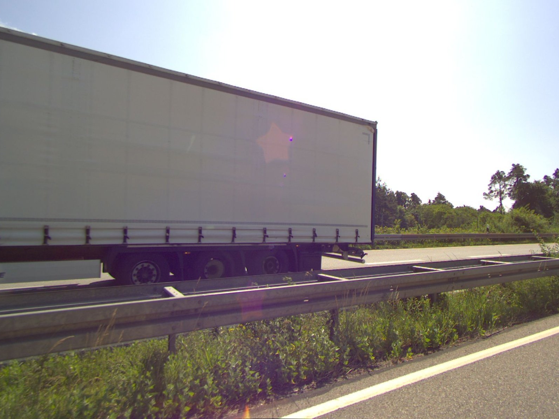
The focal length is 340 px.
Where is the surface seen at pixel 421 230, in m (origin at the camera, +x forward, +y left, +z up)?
(21.32, -8.79, -1.24)

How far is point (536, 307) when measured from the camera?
230 inches

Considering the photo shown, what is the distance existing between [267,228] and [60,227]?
12.3 feet

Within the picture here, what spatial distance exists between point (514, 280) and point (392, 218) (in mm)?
3746

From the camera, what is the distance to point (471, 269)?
21.3 feet

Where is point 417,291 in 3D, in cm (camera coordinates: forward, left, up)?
(461, -185, -105)

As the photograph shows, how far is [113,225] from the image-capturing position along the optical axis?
5701mm

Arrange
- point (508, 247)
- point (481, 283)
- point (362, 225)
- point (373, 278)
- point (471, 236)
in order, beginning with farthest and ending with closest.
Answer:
1. point (471, 236)
2. point (508, 247)
3. point (362, 225)
4. point (481, 283)
5. point (373, 278)

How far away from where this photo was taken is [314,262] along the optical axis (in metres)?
8.11

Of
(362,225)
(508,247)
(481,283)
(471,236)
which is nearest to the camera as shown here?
(481,283)

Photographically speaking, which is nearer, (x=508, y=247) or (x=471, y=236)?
(x=508, y=247)

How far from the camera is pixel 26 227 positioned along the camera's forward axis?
506 centimetres

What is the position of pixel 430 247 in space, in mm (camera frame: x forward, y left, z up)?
(17833, -7830, -1907)

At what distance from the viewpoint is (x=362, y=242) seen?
889 centimetres

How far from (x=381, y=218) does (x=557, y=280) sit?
390 centimetres

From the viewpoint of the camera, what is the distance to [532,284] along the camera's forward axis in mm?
6266

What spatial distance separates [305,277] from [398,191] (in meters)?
6.11

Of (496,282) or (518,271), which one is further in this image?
(518,271)

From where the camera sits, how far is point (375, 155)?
357 inches

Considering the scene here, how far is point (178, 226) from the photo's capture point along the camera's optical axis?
20.7ft

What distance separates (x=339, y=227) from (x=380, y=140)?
8.44 feet

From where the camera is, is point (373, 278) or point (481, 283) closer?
point (373, 278)

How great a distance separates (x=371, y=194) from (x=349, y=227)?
44.3 inches
